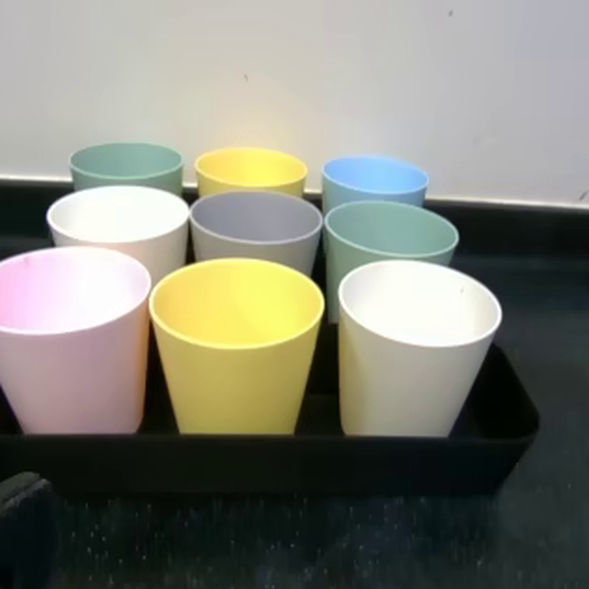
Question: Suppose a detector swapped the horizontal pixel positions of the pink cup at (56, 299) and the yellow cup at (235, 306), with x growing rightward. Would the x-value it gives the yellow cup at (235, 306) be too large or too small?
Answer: too small

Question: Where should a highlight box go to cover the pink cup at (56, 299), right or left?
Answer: left

